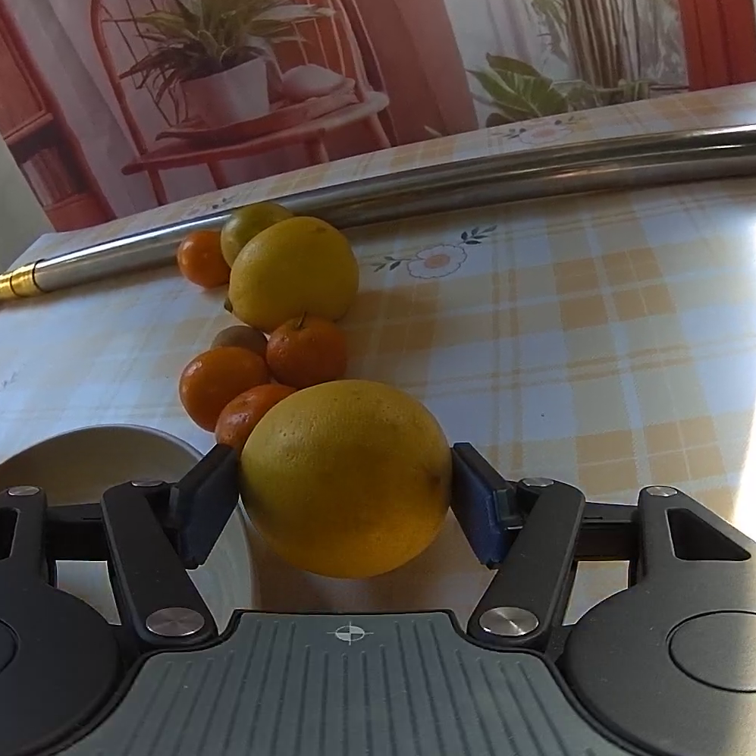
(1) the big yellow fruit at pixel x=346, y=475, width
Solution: Somewhere near 47 millimeters.
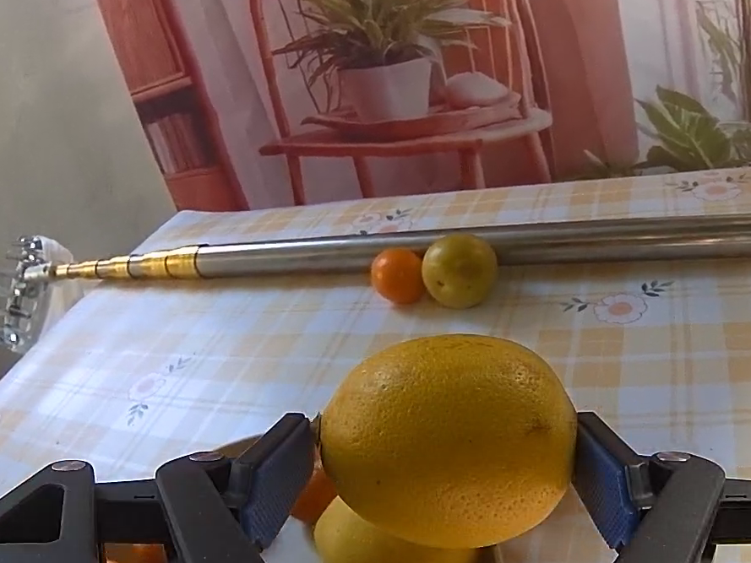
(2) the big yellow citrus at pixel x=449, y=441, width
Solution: Somewhere near 53 millimeters.
